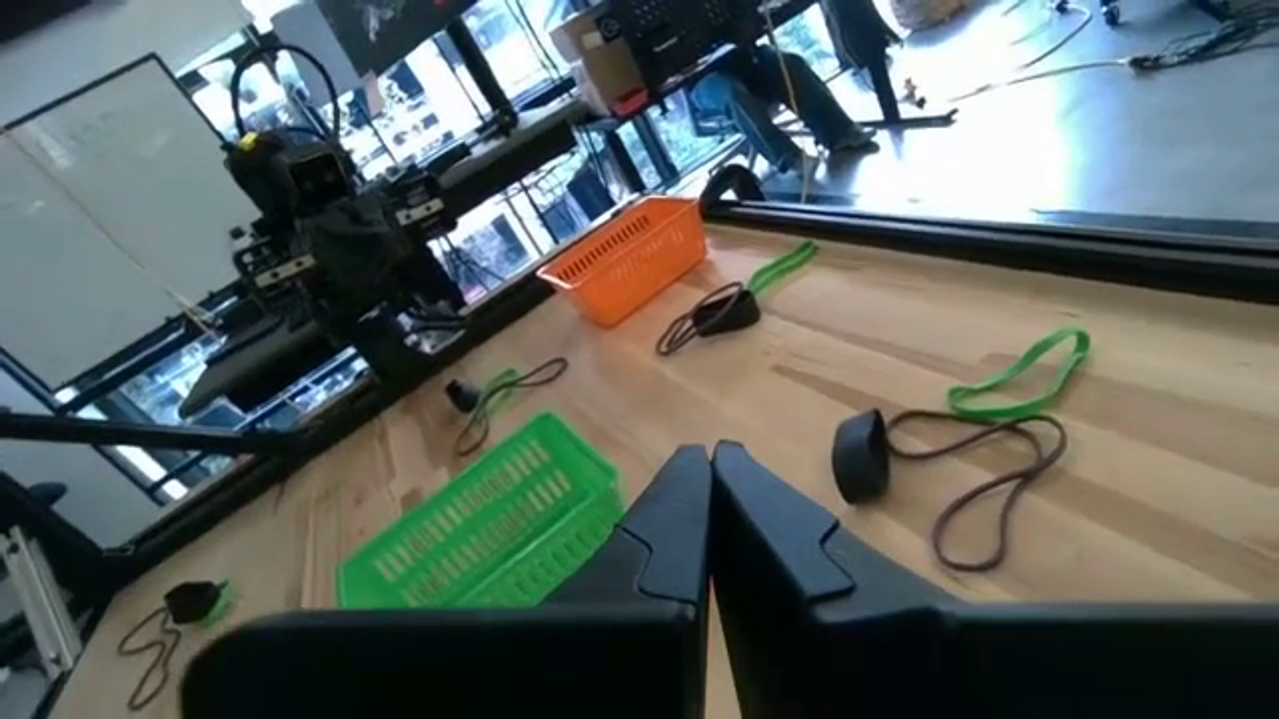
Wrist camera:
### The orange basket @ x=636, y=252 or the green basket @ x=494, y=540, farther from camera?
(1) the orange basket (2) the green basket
(1)

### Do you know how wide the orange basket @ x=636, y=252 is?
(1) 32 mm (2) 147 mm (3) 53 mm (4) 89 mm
(2)

